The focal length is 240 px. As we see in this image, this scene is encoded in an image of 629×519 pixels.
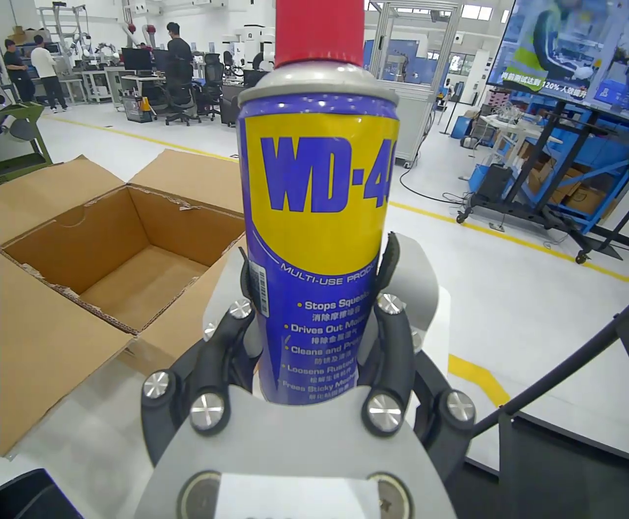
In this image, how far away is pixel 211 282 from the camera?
27.8cm

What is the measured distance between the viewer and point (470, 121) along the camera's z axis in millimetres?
4043

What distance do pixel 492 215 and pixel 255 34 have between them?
465.4 centimetres

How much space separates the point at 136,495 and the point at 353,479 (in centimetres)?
36.7

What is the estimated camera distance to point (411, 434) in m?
0.05

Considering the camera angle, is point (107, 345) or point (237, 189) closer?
point (107, 345)

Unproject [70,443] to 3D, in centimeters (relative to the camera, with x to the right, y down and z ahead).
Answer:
(-29.9, 24.6, 27.0)

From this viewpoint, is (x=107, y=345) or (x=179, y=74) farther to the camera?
(x=179, y=74)

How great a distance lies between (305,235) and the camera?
0.08m

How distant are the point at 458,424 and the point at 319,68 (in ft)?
0.37

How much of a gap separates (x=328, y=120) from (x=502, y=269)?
207.7 centimetres

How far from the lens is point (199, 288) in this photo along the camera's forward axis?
0.27 meters

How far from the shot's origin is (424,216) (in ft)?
6.84

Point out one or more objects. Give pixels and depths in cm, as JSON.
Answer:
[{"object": "can", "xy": [319, 197], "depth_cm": 7.6}]

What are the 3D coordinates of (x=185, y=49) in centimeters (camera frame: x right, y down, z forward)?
(-185.3, -322.6, 351.6)

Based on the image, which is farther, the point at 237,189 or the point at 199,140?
the point at 199,140

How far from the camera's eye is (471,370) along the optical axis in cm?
102.2

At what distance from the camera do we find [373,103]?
0.230 ft
